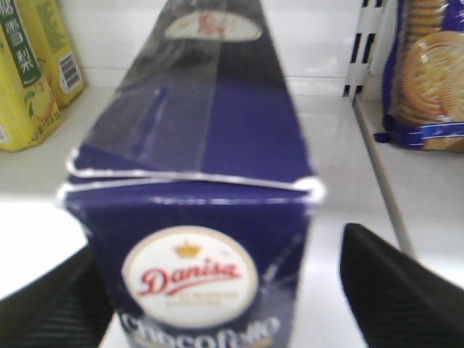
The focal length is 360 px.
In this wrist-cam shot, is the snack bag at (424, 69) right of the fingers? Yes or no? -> yes
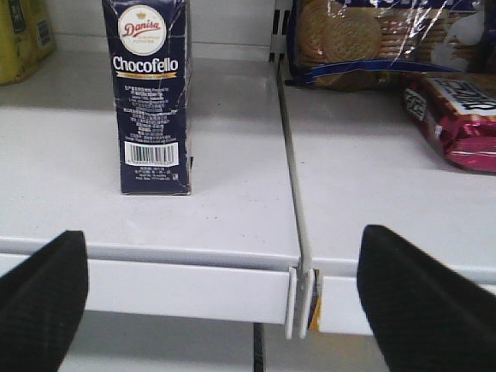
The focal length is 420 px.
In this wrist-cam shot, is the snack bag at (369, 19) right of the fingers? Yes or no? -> yes
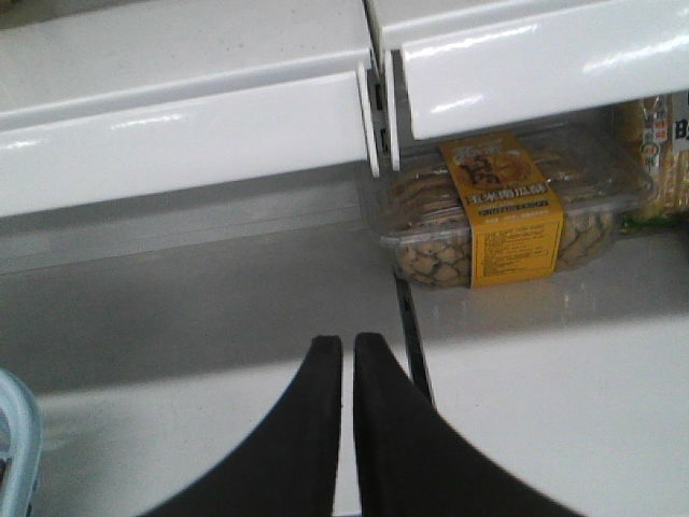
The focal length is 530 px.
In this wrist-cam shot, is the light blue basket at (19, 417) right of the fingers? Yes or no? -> no
